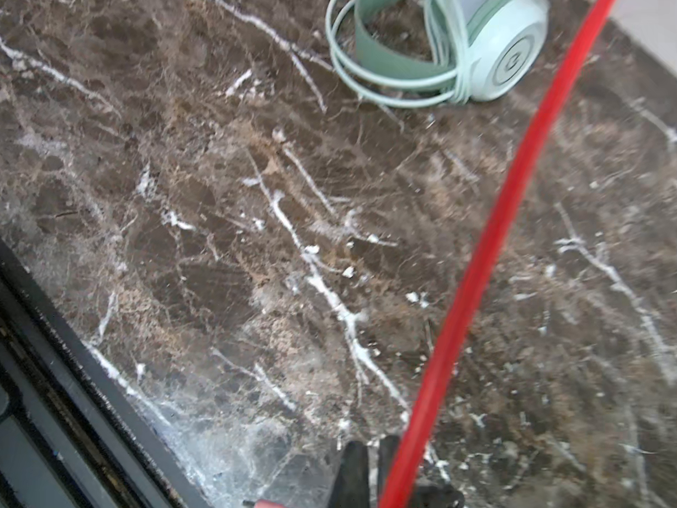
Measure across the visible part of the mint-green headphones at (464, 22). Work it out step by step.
True span ≈ 21.9 cm
Edges: (331, 58), (546, 1)
Apparent span = √((546 - 331)² + (58 - 1)²) = 222 px
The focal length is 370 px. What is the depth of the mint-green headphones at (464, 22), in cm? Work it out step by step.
Depth = focal length × true span / apparent span = 370 × 21.9 / 222 = 36.5 cm
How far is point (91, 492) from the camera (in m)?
0.260
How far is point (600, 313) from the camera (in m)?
0.372
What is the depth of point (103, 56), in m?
0.373
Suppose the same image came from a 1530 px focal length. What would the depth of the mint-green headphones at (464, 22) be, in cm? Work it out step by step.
Depth = focal length × true span / apparent span = 1530 × 21.9 / 222 = 150.9 cm
